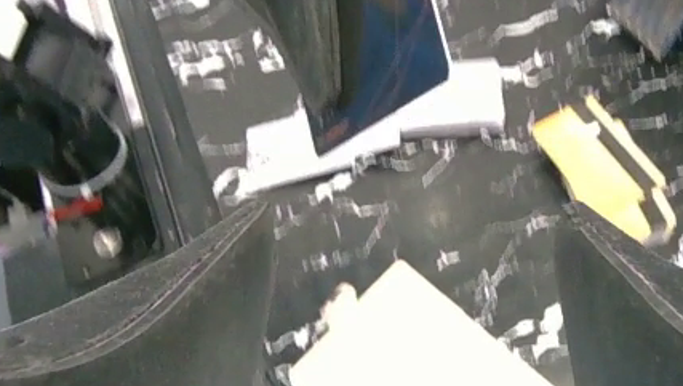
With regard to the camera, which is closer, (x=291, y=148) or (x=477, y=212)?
(x=477, y=212)

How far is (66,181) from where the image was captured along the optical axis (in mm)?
529

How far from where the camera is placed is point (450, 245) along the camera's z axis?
47.9 centimetres

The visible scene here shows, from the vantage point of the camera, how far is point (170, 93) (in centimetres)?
60.2

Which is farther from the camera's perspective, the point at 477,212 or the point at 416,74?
the point at 477,212

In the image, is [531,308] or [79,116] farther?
[79,116]

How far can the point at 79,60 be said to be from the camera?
47.5 centimetres

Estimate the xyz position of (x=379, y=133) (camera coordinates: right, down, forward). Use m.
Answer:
(0.030, -0.045, 0.521)

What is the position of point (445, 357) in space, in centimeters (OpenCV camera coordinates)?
(6.6, 10.2, 43.8)

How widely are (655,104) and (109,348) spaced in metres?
0.502

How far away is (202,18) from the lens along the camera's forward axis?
0.639 metres

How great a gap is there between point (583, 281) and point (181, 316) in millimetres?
69

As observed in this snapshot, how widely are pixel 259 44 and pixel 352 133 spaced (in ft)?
1.424

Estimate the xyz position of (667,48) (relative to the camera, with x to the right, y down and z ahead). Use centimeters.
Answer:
(25.0, -10.9, 49.8)

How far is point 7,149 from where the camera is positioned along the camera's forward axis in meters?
0.484

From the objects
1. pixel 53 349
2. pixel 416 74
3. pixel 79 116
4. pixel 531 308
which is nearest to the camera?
pixel 53 349

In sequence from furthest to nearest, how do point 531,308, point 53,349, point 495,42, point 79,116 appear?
point 495,42 > point 79,116 > point 531,308 > point 53,349

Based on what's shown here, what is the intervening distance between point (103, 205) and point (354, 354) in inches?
8.98

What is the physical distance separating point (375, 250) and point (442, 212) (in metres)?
0.054

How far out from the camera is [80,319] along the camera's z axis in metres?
0.089

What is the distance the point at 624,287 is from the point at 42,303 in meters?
0.497

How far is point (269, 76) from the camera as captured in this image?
0.589m

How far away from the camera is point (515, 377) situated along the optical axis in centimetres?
42.3
